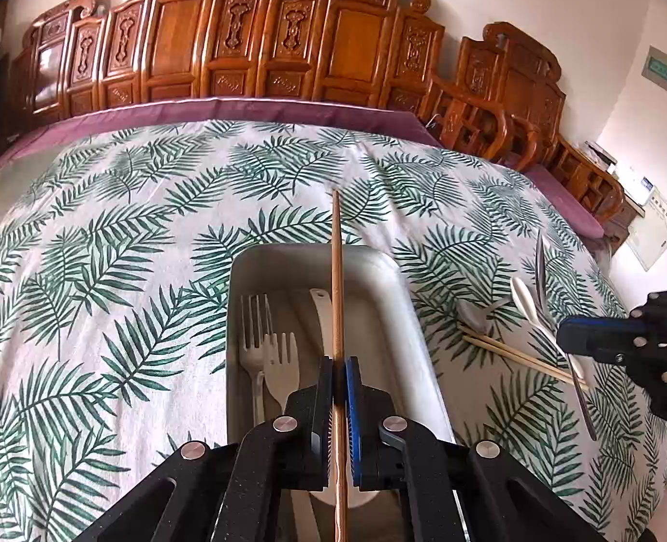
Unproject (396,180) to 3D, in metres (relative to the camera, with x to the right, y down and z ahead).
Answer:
(0.095, -0.138, 0.432)

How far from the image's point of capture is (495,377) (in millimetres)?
231

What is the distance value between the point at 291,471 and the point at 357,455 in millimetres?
18

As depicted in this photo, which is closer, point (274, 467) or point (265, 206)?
point (274, 467)

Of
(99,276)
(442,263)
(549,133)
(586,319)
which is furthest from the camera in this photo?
(549,133)

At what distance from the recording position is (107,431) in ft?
0.461

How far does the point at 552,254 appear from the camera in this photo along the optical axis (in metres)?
0.409

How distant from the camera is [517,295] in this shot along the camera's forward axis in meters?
0.301

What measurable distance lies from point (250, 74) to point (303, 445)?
3.964 feet

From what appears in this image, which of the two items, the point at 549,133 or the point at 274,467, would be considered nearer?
the point at 274,467

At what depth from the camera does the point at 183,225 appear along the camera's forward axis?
28.7 cm

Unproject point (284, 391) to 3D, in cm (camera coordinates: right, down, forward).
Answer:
(-3.3, 8.2, 18.9)

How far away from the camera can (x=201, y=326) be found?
8.48 inches

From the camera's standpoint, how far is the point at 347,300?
10.06 inches

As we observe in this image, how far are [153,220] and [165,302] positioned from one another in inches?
4.67

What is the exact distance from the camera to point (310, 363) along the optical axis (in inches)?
8.31

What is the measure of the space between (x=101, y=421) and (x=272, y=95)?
1.166 metres
